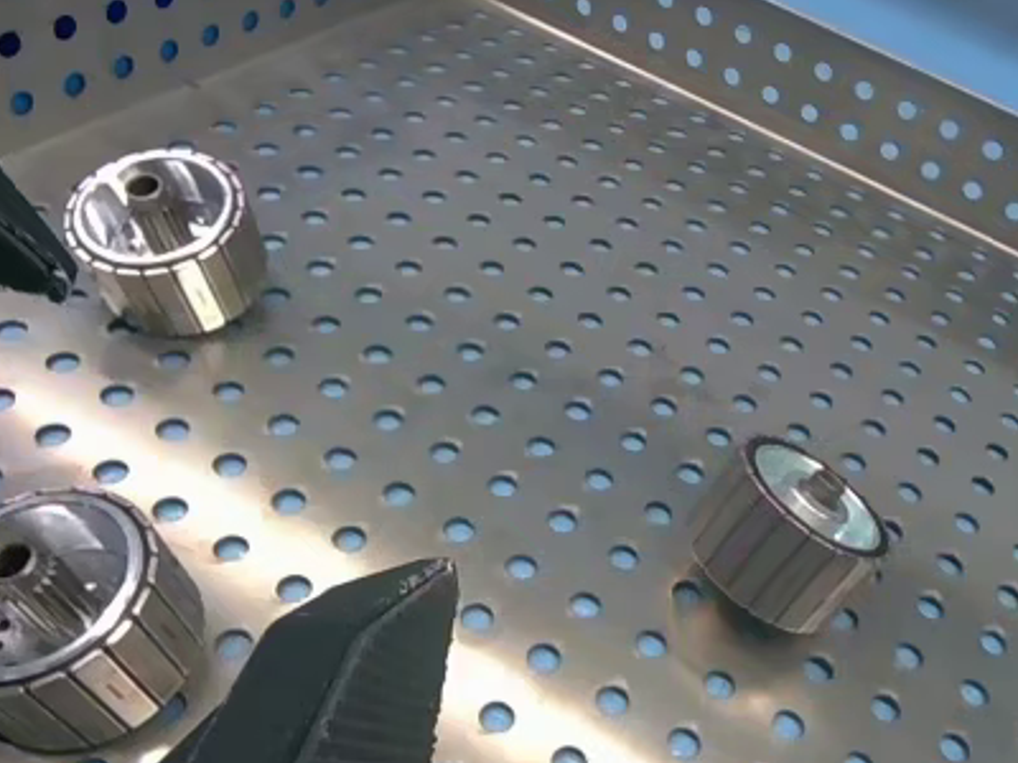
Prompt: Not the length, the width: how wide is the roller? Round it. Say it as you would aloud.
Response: four centimetres

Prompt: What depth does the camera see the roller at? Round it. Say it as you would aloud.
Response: twenty centimetres

